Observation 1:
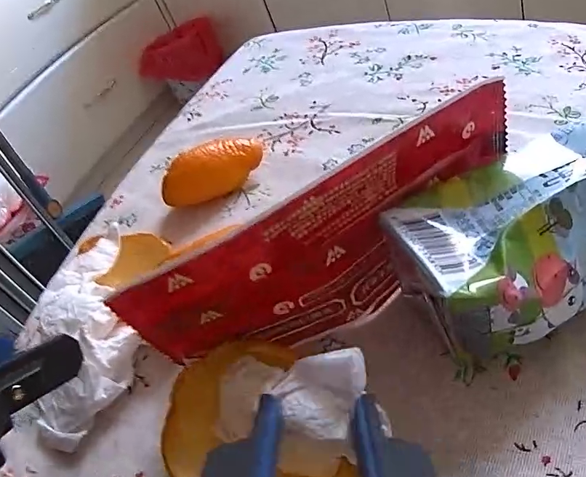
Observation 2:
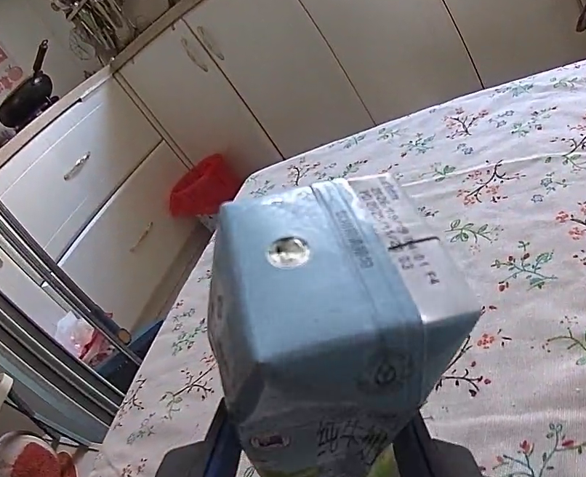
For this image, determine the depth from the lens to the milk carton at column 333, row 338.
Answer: 7.1cm
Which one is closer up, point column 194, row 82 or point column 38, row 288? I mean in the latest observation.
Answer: Point column 38, row 288
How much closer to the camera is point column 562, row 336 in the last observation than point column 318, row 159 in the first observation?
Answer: 6.1cm
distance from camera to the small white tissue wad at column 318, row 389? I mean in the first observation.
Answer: 12.0cm
